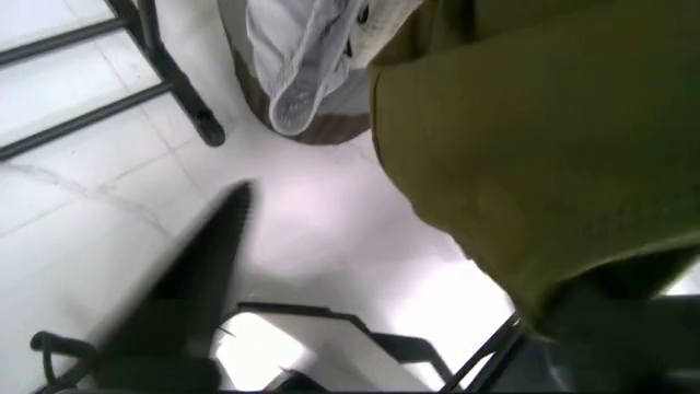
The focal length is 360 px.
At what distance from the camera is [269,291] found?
0.672 m

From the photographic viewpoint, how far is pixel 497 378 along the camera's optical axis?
274 millimetres

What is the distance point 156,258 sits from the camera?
60.5 centimetres

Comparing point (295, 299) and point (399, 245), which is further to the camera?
point (399, 245)

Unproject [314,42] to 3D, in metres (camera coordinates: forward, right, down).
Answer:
(0.326, -0.033, -0.145)

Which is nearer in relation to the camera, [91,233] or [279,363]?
[279,363]

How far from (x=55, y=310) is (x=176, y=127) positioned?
353 millimetres

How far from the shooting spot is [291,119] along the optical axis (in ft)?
1.352

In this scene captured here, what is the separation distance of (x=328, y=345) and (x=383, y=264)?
34.7 centimetres

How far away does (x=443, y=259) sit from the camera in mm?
839

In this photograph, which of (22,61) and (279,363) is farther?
(22,61)

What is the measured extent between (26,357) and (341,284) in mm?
509

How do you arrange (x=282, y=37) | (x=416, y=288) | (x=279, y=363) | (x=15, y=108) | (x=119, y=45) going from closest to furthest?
(x=282, y=37)
(x=279, y=363)
(x=15, y=108)
(x=119, y=45)
(x=416, y=288)

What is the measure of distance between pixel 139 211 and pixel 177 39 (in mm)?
350

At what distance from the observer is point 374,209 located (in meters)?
0.794

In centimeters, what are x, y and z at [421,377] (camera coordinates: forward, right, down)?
(49.3, 10.0, 24.8)

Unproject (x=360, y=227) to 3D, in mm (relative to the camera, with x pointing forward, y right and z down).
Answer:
(773, 23, 61)

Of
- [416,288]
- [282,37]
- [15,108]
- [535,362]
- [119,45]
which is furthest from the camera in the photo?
[416,288]

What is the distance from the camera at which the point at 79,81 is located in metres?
0.615

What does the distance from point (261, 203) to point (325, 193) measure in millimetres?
136

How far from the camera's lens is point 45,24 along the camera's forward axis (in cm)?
61.4

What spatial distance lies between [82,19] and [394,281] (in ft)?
2.589

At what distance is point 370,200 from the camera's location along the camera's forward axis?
2.608ft
